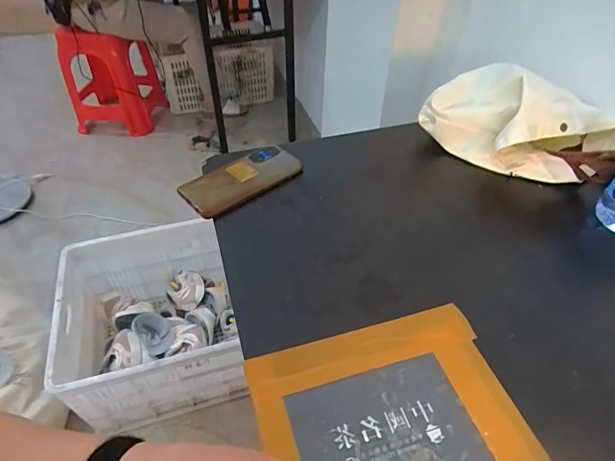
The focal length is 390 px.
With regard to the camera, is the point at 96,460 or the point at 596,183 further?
the point at 596,183

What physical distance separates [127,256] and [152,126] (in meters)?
1.184

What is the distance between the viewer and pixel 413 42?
96.5cm

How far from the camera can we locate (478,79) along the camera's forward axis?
621 millimetres

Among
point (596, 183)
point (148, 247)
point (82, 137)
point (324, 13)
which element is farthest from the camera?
point (82, 137)

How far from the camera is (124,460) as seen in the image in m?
0.254

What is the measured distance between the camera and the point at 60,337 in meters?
0.908

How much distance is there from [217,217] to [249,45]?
1.703 m

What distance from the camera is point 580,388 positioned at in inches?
14.02

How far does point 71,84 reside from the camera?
78.88 inches

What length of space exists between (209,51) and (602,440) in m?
1.983

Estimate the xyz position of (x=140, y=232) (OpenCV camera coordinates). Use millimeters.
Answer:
(-462, 6, 1074)

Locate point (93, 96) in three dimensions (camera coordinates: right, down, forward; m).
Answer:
(-1.066, -0.668, 1.922)

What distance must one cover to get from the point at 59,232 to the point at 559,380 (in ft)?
5.449

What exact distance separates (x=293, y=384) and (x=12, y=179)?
6.252ft

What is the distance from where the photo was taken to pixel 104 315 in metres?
1.128

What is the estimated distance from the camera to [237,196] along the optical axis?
519 mm

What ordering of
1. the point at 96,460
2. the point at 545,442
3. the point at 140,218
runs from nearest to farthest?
the point at 96,460, the point at 545,442, the point at 140,218

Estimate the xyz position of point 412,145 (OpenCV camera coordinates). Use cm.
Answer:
(16.7, -13.6, 63.1)

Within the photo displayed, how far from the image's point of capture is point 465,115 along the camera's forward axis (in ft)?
1.883

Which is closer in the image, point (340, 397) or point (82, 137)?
point (340, 397)

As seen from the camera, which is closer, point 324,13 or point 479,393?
point 479,393

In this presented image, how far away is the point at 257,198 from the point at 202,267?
2.495 feet
